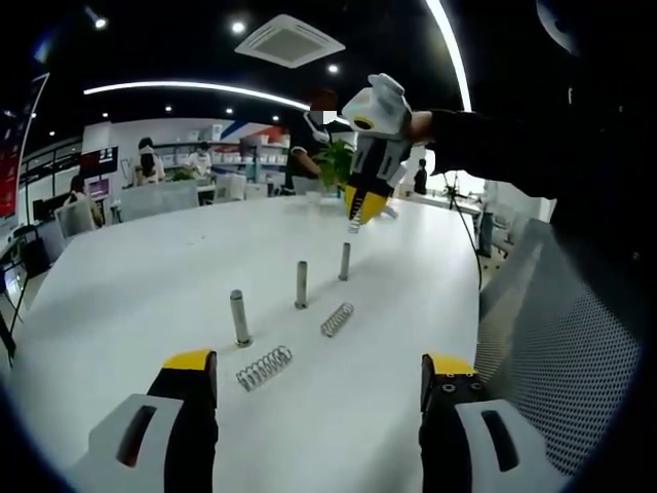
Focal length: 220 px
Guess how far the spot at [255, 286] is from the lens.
I'd estimate 0.300 m.
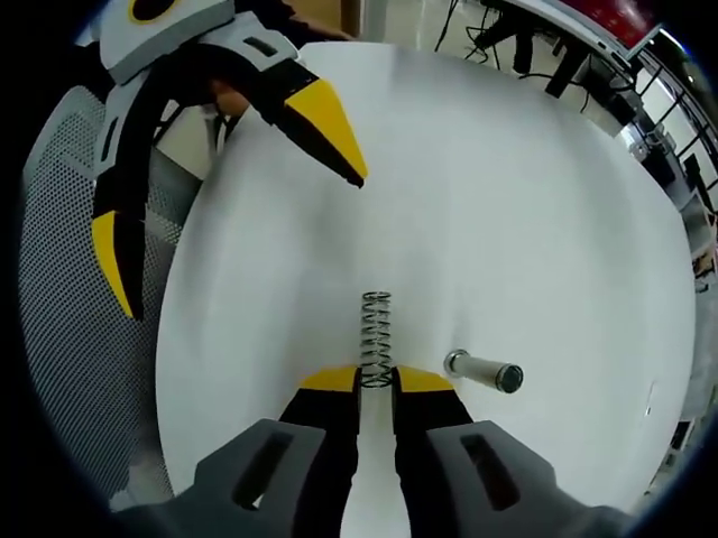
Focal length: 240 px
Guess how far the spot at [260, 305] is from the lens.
I'd estimate 0.127 m.
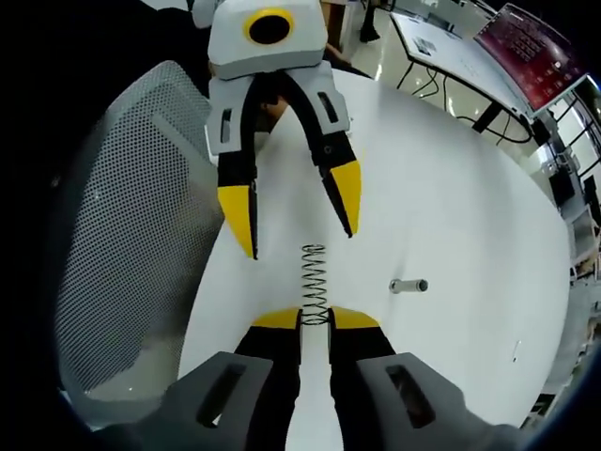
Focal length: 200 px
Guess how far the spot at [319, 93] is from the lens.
I'd estimate 0.114 m.
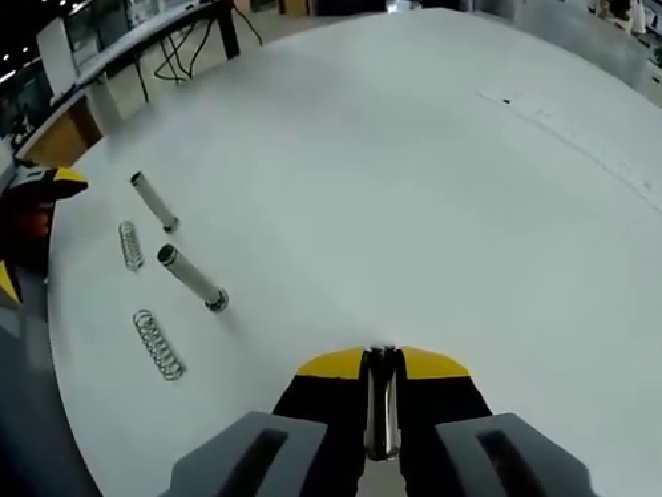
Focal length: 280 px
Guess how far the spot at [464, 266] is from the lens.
I'd estimate 0.165 m.
